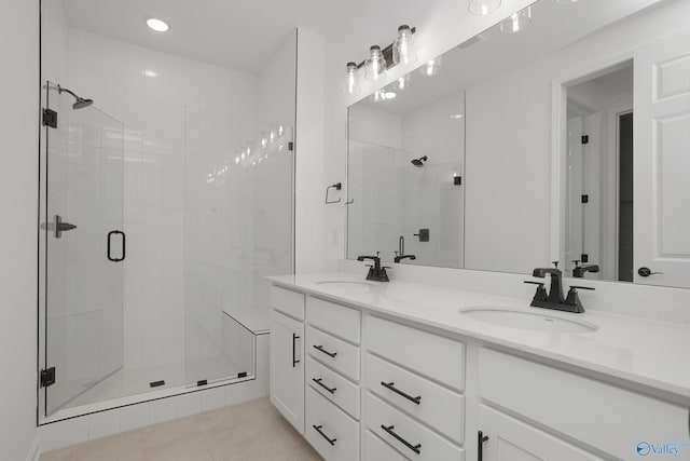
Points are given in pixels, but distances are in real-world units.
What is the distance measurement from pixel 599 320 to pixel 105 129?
127 inches

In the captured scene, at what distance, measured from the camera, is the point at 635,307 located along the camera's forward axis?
3.51 ft

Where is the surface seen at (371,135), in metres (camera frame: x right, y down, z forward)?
(0.17, -0.62, 2.24)

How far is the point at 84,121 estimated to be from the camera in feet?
7.89

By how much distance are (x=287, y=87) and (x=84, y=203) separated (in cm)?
172

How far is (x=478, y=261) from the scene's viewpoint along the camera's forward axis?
5.17ft

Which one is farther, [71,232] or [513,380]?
[71,232]

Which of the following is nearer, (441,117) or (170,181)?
(441,117)

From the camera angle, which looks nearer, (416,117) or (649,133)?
(649,133)

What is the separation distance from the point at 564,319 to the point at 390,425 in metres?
0.68

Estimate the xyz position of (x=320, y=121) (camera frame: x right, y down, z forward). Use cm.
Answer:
(-19, -87, 275)

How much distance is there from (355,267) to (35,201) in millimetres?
1789

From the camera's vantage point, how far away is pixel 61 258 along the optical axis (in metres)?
2.18

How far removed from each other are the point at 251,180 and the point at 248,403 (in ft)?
5.27

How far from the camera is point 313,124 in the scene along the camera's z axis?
107 inches

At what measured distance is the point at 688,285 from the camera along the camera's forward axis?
984 millimetres

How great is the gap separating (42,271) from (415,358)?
2007mm

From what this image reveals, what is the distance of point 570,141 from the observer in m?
1.27

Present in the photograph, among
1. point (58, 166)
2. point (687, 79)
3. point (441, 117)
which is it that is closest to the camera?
point (687, 79)

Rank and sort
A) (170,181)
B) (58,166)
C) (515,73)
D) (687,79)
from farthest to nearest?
(170,181) > (58,166) > (515,73) > (687,79)

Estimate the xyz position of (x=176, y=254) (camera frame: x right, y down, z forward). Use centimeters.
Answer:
(-150, 21, 305)

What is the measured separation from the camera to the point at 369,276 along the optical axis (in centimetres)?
205

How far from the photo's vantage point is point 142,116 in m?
2.93
